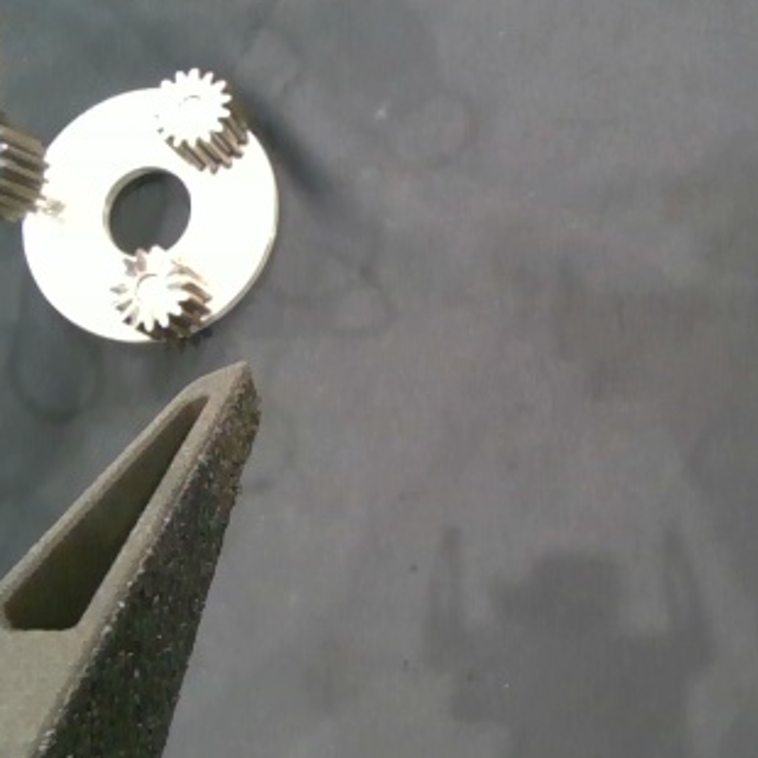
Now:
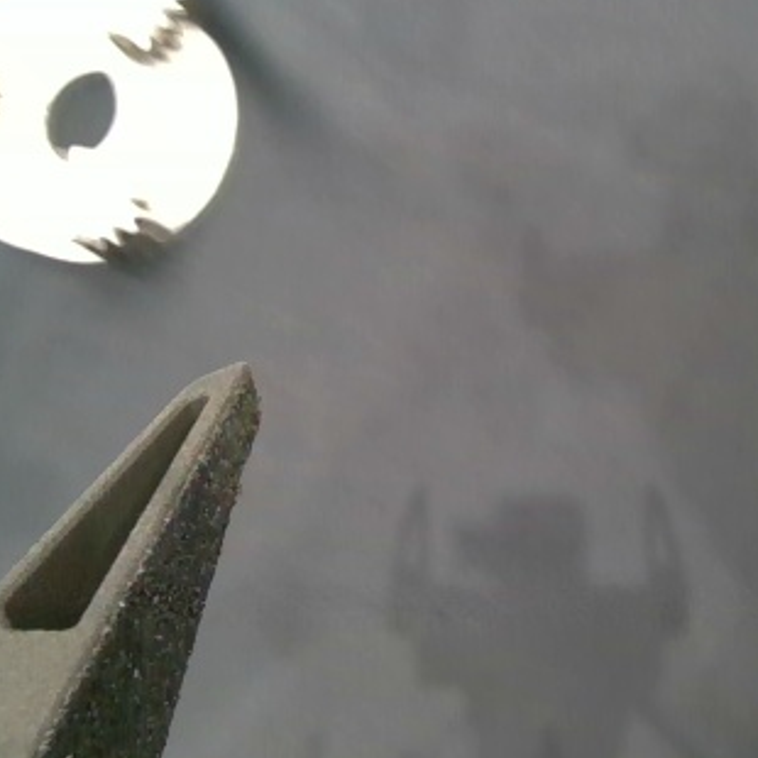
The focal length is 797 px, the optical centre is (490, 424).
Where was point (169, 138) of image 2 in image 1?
[218, 227]
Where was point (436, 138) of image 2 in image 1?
[464, 222]
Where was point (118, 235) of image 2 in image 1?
[164, 317]
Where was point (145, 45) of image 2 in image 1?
[192, 142]
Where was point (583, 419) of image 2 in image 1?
[606, 484]
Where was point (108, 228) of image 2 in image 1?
[155, 310]
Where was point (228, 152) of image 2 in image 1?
[268, 237]
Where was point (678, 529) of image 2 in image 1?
[700, 590]
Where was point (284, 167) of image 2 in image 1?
[323, 251]
